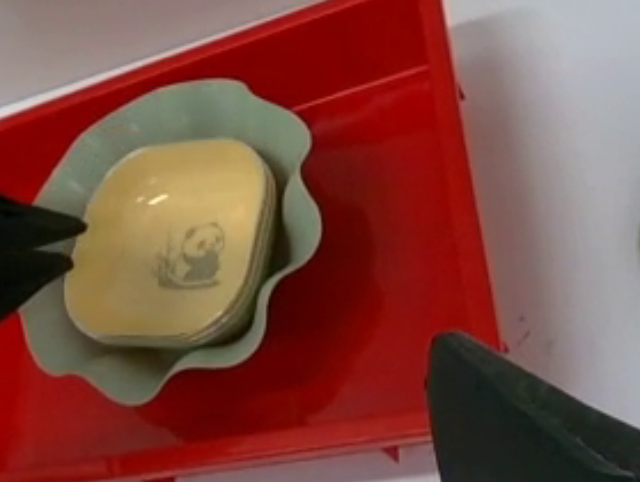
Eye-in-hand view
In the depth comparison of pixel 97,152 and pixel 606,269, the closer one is pixel 606,269.
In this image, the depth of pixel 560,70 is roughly 58.7 cm.
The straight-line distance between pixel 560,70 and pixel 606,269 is 14.0 cm.
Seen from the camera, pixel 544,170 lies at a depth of 56.1 cm.
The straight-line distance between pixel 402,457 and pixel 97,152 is 29.8 cm.
